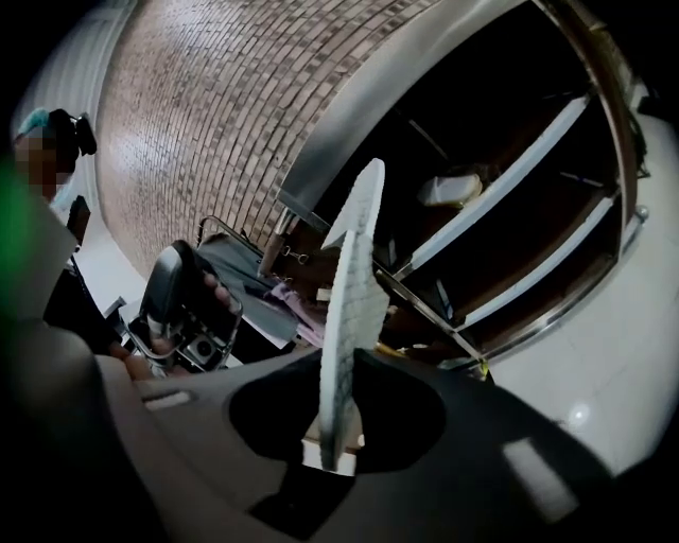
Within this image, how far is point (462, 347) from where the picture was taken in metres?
0.45

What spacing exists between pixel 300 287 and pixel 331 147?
1.222 feet

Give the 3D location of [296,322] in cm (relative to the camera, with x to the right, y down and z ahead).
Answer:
(-16.3, 18.2, 55.4)

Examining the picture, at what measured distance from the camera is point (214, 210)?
0.85 meters

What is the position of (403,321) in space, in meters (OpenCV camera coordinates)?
(0.179, 0.143, 0.438)

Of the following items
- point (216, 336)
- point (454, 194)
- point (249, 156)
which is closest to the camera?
point (216, 336)

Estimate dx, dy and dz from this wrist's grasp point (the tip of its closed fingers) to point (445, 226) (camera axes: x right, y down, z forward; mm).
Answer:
(220, -148, 185)

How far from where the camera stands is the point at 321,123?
0.20 m

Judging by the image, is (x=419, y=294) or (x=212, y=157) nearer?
(x=419, y=294)

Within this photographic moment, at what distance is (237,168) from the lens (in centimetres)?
68.5

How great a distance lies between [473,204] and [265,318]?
2.233 ft

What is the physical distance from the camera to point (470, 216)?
9.84 inches

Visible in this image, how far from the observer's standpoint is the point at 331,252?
379 millimetres

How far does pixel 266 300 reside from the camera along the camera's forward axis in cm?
59.8

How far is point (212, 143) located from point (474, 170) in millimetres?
1183

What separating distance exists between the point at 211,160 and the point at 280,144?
0.48 metres

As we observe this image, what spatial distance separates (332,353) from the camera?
8.7cm

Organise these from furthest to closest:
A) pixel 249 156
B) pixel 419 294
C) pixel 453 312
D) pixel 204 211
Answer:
1. pixel 204 211
2. pixel 249 156
3. pixel 453 312
4. pixel 419 294

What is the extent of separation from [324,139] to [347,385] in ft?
1.03

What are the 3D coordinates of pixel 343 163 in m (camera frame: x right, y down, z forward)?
(0.002, -0.177, 0.233)

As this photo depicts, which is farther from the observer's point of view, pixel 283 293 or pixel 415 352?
pixel 283 293

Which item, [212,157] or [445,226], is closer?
[445,226]

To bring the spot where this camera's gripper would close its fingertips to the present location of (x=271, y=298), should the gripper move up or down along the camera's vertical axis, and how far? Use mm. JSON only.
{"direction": "down", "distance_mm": 57}

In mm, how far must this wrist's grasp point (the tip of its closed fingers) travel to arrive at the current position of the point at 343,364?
18

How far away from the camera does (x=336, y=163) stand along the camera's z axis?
235 millimetres

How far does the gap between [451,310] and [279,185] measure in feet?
3.02

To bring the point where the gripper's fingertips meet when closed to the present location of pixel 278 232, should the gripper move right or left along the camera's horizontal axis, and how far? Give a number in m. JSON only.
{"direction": "left", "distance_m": 0.136}
